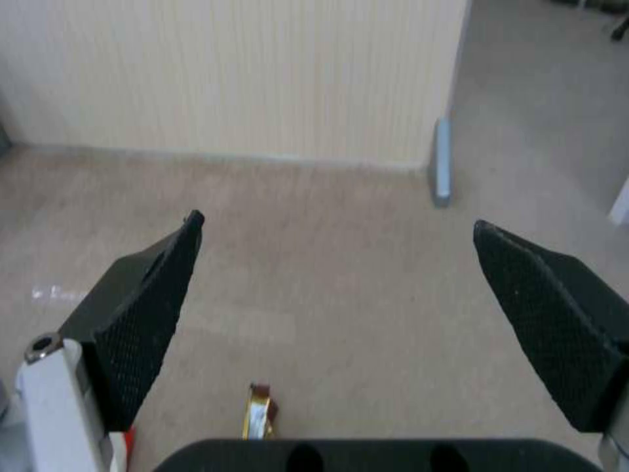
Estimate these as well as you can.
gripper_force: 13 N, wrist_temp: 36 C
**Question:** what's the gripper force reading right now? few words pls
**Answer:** 13 N

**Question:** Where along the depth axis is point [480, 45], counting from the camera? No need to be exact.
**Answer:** 165 cm

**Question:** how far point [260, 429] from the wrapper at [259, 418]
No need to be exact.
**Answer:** 1 cm

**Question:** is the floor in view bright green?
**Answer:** No, it's beige-grey.

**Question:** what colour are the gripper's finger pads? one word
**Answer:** Black

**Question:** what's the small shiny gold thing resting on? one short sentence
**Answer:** The shiny gold thing is on the floor.

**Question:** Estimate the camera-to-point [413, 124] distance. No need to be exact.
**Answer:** 83 cm

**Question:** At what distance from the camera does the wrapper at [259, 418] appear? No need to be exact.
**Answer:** 42 cm

